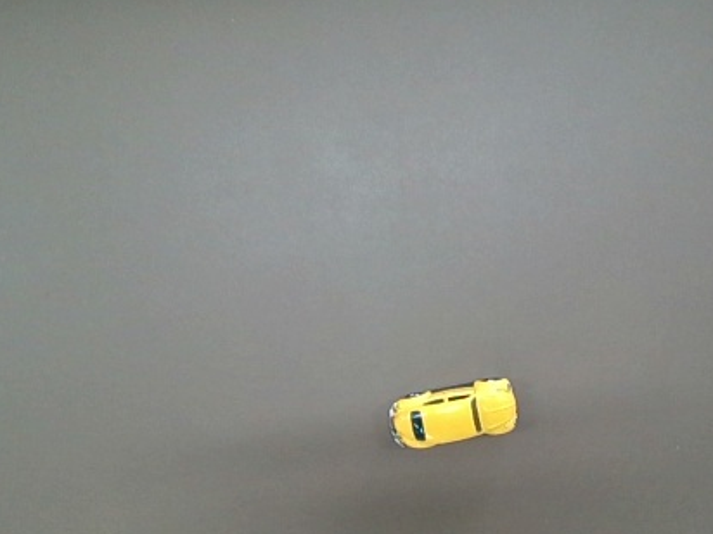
0.09 meters: is the yellow beetle car wider than that?
no
Looking at this picture, how long is the yellow beetle car? Tell me briefly.
From one end to the other, the yellow beetle car is roughly 0.107 meters.
The yellow beetle car — depth? Tell me briefly.
In camera coordinates, the yellow beetle car has a depth of 0.565 meters.
